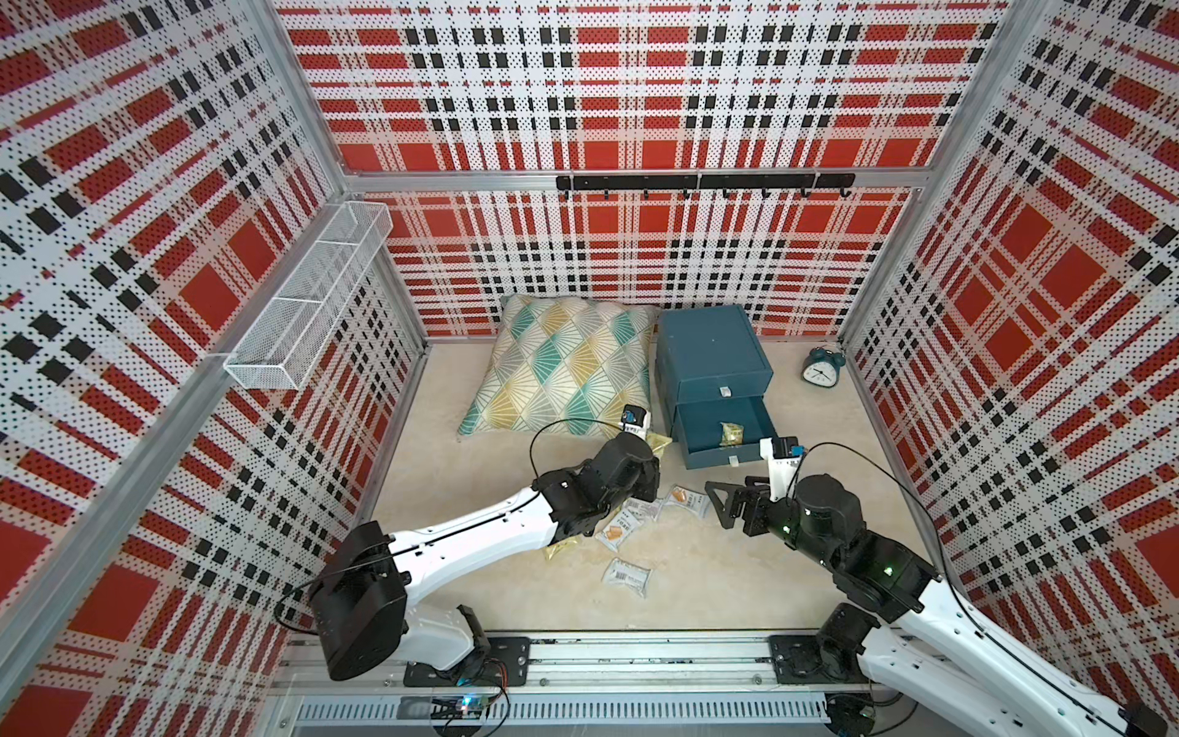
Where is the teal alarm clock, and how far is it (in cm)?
(821, 366), 109.9 cm
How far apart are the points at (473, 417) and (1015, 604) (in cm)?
104.3
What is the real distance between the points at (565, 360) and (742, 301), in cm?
54.8
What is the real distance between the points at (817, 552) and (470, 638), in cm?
48.8
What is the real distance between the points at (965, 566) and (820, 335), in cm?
64.3
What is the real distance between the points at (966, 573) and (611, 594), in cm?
68.7
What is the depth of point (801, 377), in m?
1.13
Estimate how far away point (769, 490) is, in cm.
64.6
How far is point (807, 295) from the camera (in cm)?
119.7
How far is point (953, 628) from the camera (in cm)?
47.6
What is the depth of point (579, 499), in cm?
58.8
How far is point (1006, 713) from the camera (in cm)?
50.7
